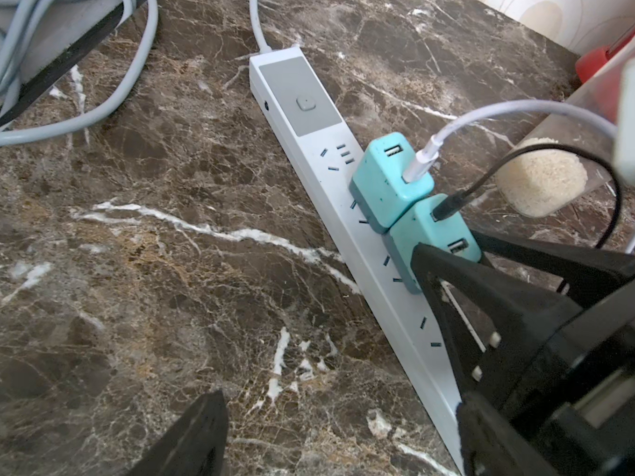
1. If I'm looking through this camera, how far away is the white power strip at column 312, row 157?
219 mm
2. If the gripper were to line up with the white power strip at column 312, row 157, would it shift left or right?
left
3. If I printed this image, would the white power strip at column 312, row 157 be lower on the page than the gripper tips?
no
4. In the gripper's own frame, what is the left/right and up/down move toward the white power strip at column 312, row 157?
18 mm to the left; 33 mm up
